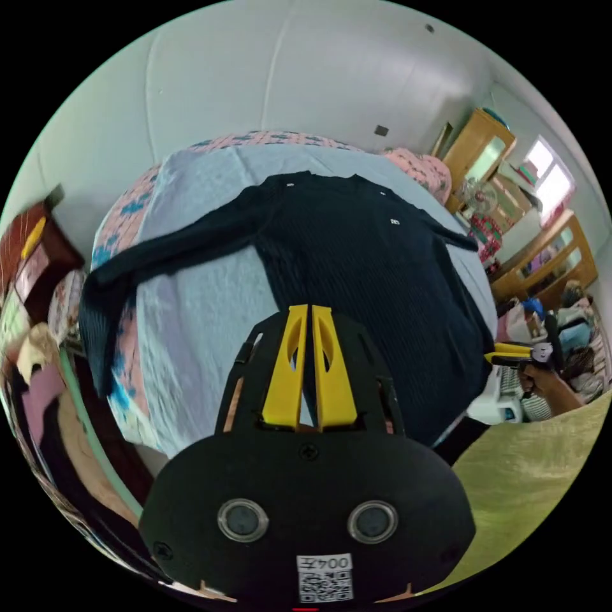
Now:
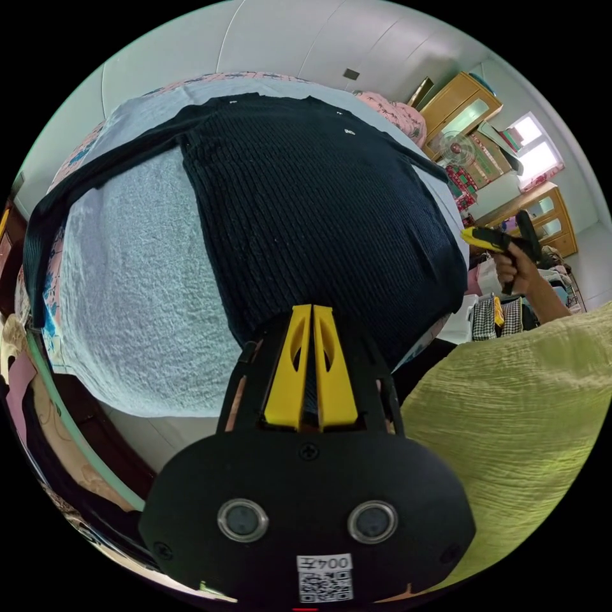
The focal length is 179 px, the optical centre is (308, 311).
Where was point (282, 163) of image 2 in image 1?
[349, 283]
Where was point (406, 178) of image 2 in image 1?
[444, 272]
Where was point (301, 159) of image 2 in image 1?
[363, 275]
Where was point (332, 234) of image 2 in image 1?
[390, 357]
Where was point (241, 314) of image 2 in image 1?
hidden
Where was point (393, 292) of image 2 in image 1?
[430, 396]
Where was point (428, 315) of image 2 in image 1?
[455, 407]
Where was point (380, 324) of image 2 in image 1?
[418, 423]
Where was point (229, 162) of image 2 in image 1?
[306, 284]
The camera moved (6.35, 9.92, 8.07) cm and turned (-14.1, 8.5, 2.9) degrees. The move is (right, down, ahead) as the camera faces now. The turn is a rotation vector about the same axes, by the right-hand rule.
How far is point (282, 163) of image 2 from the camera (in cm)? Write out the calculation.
Match in image 1: (349, 283)
Lens distortion: too large to triangulate
Depth by eye ≈ 22.1 cm
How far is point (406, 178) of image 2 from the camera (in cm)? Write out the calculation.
Match in image 1: (444, 272)
Lens distortion: too large to triangulate
Depth by eye ≈ 34.6 cm
